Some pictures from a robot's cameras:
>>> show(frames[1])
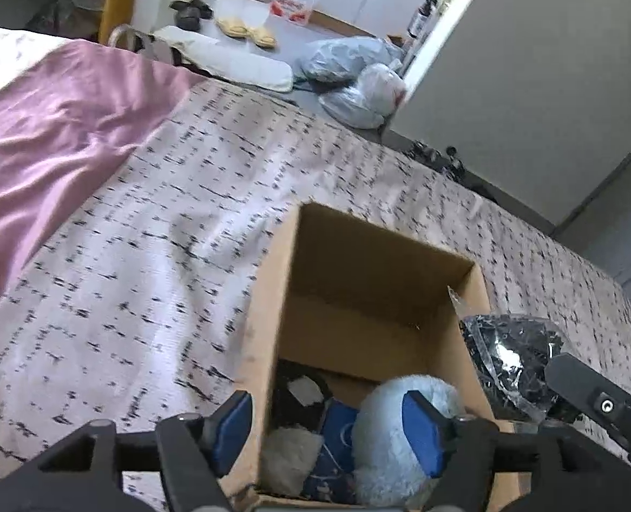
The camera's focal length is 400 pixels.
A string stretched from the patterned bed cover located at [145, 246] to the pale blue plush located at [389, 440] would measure 9.7 inches.
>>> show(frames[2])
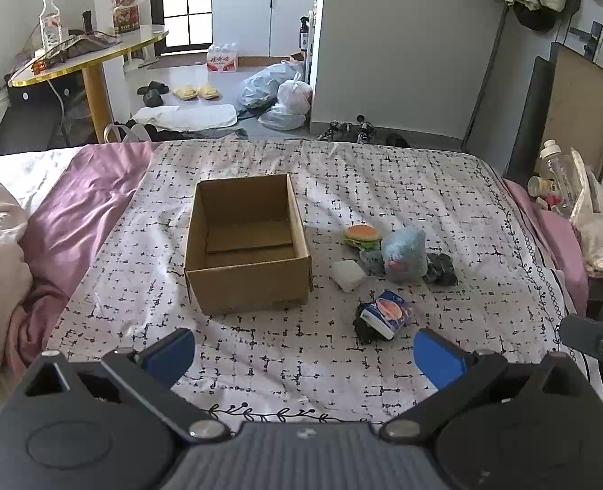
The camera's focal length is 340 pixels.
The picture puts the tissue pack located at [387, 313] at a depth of 16.4 inches.
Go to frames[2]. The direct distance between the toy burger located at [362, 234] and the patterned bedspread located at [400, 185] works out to 8.8 inches.
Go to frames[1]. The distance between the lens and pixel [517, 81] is 48.7 inches.
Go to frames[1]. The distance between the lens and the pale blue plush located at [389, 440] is 7.8 inches.
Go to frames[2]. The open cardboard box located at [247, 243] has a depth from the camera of 21.4 inches.
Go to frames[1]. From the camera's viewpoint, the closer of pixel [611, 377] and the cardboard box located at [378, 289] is the cardboard box located at [378, 289].
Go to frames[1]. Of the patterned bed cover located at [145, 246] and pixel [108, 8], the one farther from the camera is pixel [108, 8].
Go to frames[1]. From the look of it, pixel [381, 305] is 13.4 inches from the camera.
